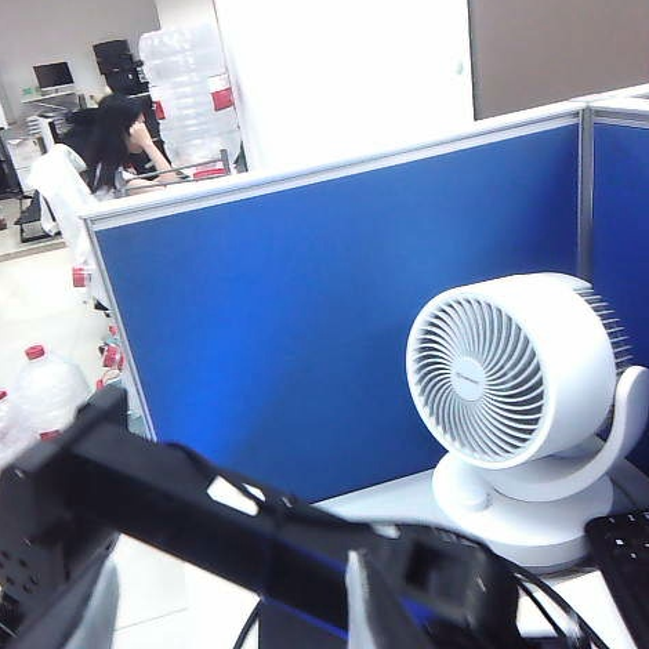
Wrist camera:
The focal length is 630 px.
What depth does the camera see the monitor at 55,75 at? -> about 5.35 metres
please estimate depth for the white desk fan -> about 0.62 metres
Longest side of the white desk fan — how long? -> about 0.31 metres
How far are the white desk fan at 519,372 and the monitor at 55,75 from each other? -> about 5.63 metres
